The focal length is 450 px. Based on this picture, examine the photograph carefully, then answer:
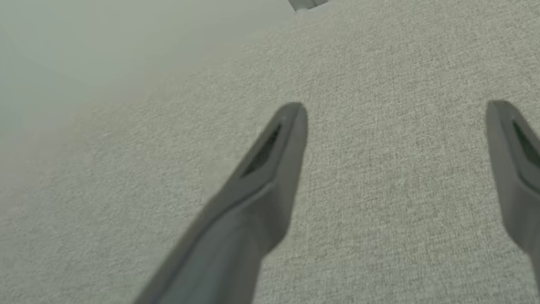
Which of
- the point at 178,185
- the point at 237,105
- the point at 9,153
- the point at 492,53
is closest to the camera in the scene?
the point at 492,53

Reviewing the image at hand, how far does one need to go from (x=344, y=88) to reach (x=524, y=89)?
119mm

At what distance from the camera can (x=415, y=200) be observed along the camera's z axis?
0.686ft

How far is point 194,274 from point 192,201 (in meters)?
0.233

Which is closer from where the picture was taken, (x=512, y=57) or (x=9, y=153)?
(x=512, y=57)

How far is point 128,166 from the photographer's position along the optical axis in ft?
1.245

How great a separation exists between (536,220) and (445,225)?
125 millimetres

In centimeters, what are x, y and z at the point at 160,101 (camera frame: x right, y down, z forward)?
(-9.7, -4.7, 43.9)

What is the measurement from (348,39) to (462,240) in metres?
0.199

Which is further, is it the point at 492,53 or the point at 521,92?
the point at 492,53

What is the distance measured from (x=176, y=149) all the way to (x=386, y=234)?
0.195m

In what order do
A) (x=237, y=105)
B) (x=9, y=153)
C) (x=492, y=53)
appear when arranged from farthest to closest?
(x=9, y=153) → (x=237, y=105) → (x=492, y=53)

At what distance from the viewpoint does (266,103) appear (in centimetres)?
33.3

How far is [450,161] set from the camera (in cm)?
21.0

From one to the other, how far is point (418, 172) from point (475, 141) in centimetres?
3.3

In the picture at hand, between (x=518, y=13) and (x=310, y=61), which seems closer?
(x=518, y=13)

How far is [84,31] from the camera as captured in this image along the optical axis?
903mm

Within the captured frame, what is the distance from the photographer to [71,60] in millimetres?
961

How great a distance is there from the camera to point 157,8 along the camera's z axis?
2.730ft

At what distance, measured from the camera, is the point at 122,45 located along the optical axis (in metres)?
0.907

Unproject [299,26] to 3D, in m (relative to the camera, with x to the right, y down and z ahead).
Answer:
(0.026, -0.118, 0.419)

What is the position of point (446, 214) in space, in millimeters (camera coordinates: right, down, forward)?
(78, 29, 195)

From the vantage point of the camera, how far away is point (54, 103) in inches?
41.65
